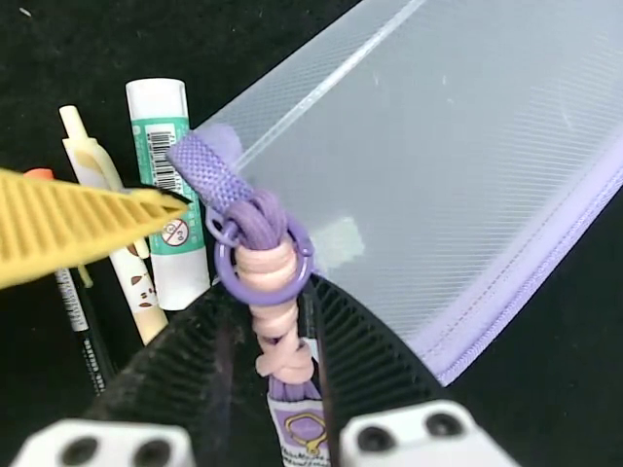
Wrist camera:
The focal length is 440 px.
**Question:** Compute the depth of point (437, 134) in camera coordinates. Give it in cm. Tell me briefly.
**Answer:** Depth: 19.2 centimeters.

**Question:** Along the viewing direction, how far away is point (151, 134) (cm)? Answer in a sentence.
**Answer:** I'd say 15.6 centimeters.

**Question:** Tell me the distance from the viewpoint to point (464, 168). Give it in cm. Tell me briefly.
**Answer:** Around 19.6 centimeters.

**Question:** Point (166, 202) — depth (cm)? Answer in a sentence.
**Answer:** I'd say 11.7 centimeters.

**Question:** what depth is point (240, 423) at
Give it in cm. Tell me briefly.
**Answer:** Somewhere near 18.9 centimeters.

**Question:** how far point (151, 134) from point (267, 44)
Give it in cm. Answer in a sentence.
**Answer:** My estimate is 5.9 centimeters.

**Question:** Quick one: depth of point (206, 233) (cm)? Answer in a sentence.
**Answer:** It's 17.2 centimeters away.

